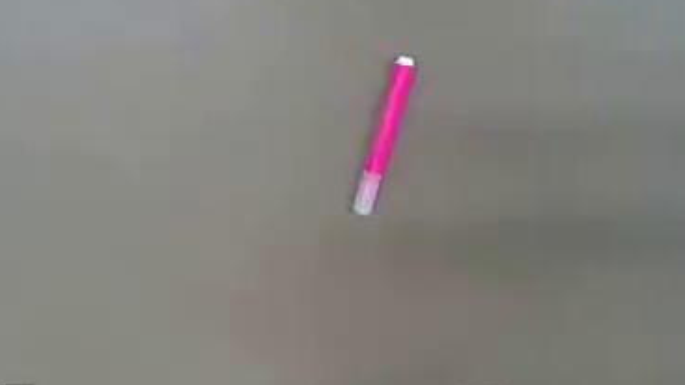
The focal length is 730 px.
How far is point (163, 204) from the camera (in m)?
0.618
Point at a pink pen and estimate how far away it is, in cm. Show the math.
Position in the image: (404, 66)
Edge pixels: (362, 213), (408, 57)
Size in pixels = sqrt((408 - 362)^2 + (213 - 57)^2) = 163 px
Real size ≈ 13.3 cm
Distance from the camera = focal length * real size / size in pixels = 730 * 13.3 / 163 = 59.6 cm
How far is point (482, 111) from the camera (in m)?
0.595
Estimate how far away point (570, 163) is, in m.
0.600
